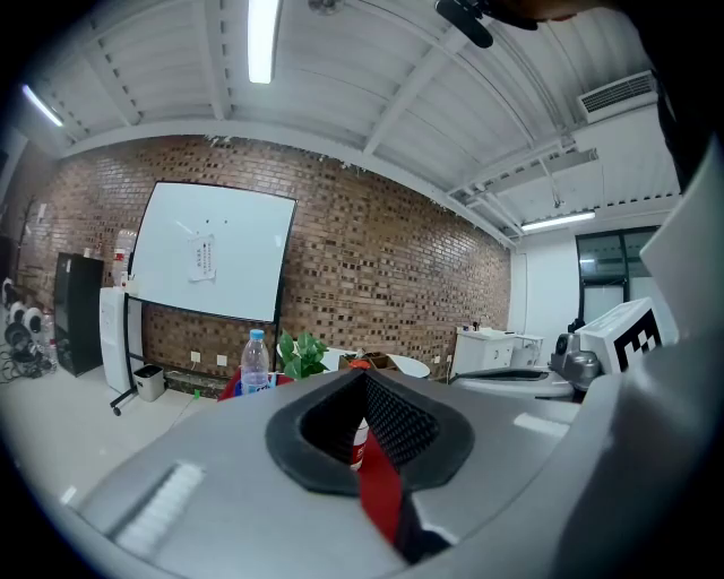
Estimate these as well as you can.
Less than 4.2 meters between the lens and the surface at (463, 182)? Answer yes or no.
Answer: Yes.
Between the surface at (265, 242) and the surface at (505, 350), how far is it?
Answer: The surface at (505, 350) and the surface at (265, 242) are 3.24 meters apart.
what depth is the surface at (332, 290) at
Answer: The surface at (332, 290) sits 1.55 meters from the camera.
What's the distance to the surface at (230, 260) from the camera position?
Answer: Measured from the camera, the surface at (230, 260) is 0.97 meters away.
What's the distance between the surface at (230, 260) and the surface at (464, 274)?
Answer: Measured in 3D, the distance from the surface at (230, 260) to the surface at (464, 274) is 2.74 meters.
